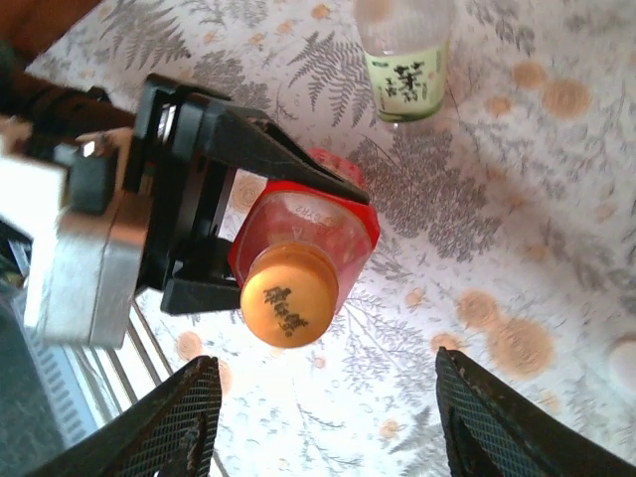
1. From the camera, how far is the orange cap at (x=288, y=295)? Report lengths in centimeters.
The camera is 11.6 cm from the orange cap at (x=288, y=295).
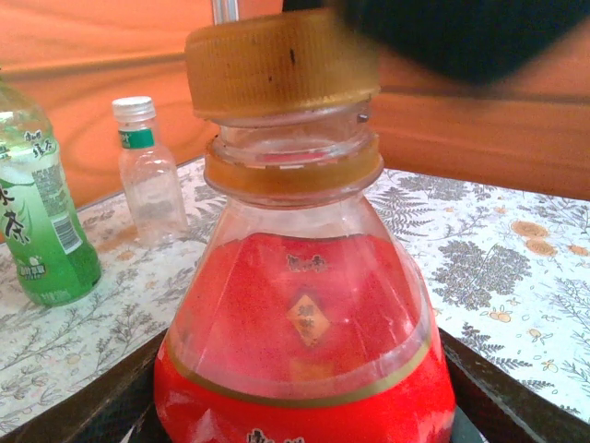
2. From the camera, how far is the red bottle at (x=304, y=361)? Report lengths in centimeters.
The camera is 6.2 cm from the red bottle at (x=304, y=361).
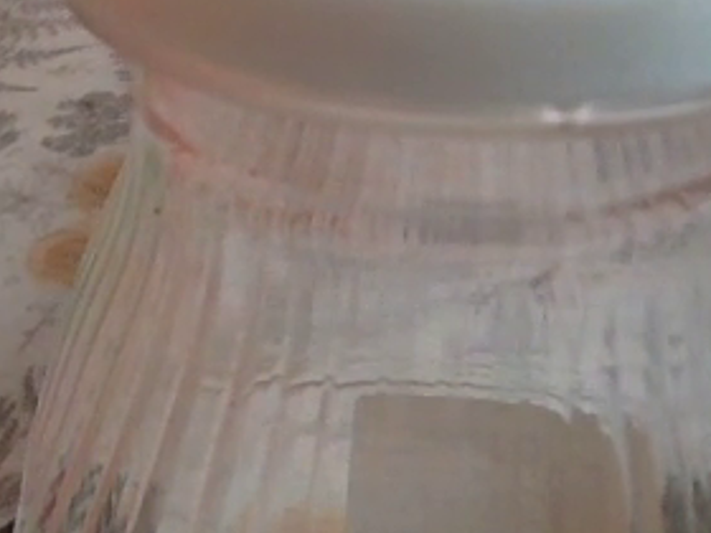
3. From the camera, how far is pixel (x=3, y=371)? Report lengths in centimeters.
The camera is 28.1 cm from pixel (x=3, y=371).
